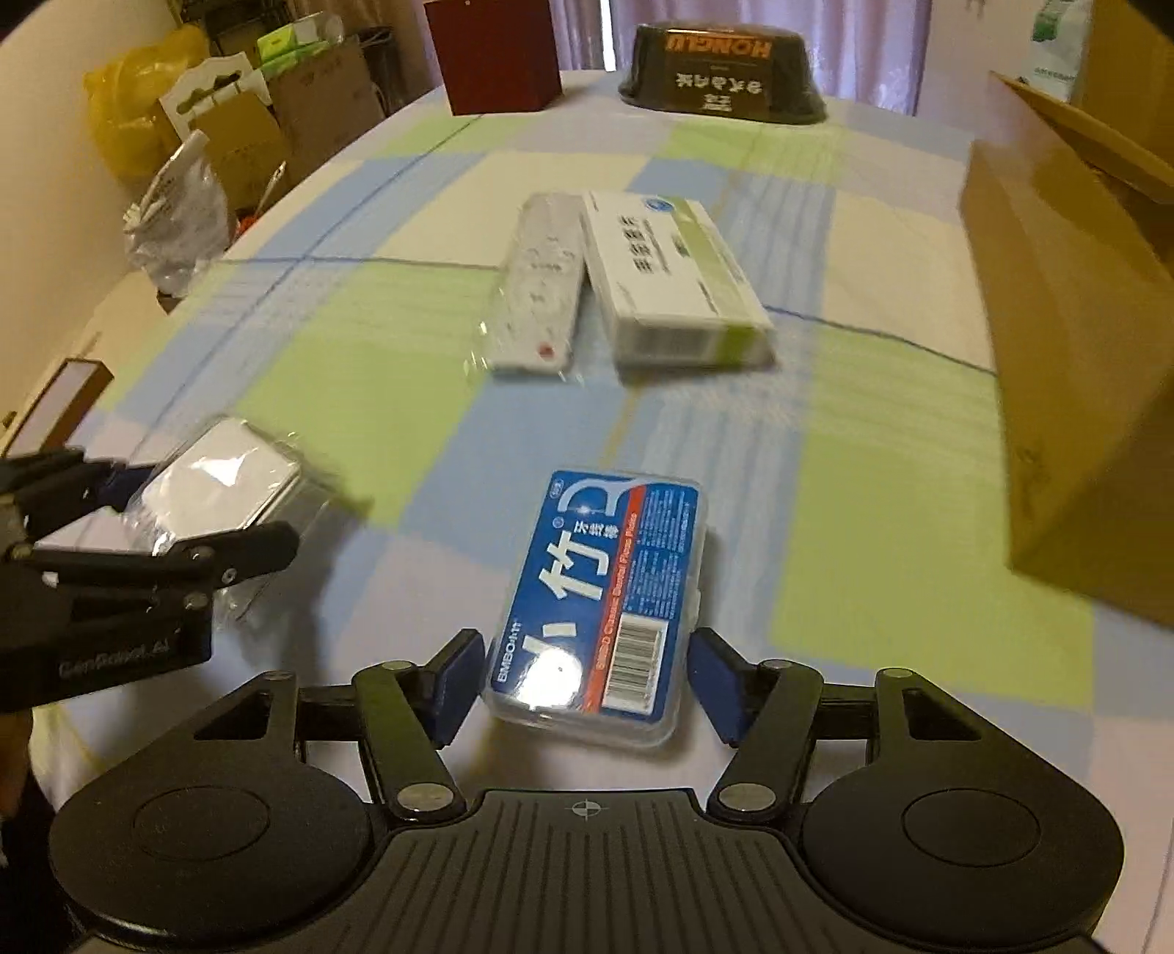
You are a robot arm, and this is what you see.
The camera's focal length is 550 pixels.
(1) the blue box near [599, 605] how wide
1. 212 mm
2. 45 mm
3. 459 mm
4. 98 mm
Solution: 2
(2) Along the viewing direction, how far away is the dark red box near [499, 52]?
1. 392 mm
2. 672 mm
Solution: 1
(3) The dark red box near [499, 52] from the black bowl near [723, 70], distance?
1. 145 mm
2. 215 mm
3. 320 mm
4. 98 mm
Solution: 2
